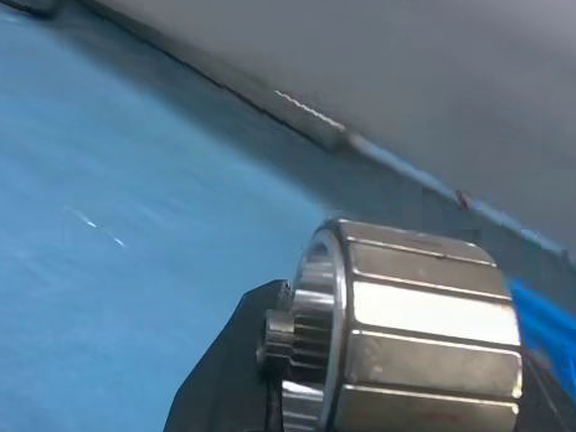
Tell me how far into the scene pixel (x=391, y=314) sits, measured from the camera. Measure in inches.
It's about 2.4 in away.
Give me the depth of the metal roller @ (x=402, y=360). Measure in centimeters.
Looks like 6.0 cm.
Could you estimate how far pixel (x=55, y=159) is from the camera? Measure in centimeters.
Its depth is about 31.8 cm.
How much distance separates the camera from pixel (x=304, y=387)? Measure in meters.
Around 0.072 m.
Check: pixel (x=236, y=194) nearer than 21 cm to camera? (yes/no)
No
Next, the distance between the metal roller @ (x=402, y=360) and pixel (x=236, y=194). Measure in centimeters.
roughly 33.0 cm
